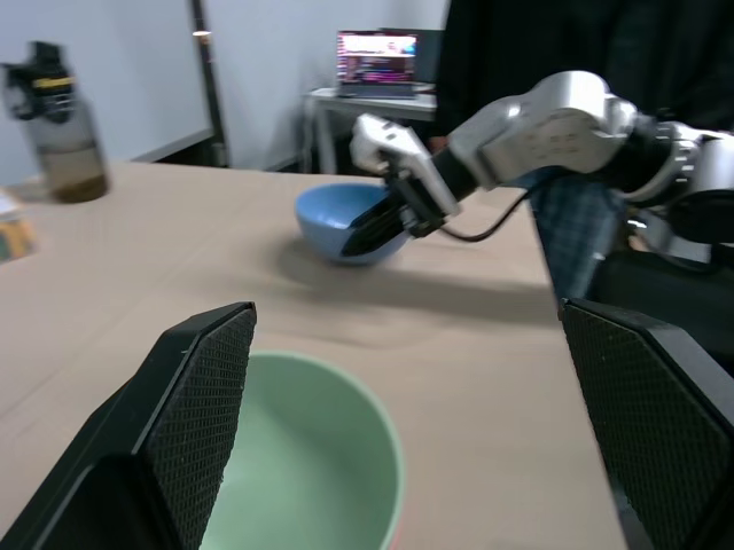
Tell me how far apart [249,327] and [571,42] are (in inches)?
38.33

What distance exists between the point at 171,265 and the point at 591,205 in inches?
30.70

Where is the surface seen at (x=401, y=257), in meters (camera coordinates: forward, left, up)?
(0.491, -0.037, 0.023)

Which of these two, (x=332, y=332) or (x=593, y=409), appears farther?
(x=332, y=332)

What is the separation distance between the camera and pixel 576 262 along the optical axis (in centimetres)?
94.0

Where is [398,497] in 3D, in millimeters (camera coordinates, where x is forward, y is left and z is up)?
(176, -12, -85)

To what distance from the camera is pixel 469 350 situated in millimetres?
361

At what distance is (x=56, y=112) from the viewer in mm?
606

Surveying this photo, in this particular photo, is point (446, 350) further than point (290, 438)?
Yes

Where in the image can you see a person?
(549,47)

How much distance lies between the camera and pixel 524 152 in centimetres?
34.9

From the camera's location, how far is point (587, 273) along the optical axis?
942 mm

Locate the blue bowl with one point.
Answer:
(338, 222)

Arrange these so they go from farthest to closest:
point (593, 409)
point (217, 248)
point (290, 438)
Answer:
1. point (217, 248)
2. point (290, 438)
3. point (593, 409)

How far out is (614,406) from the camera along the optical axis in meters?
0.08

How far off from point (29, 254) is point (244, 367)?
56.2 centimetres

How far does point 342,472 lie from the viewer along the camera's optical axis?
23.7 cm

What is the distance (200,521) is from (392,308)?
0.34 m

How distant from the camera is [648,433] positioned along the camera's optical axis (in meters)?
0.07
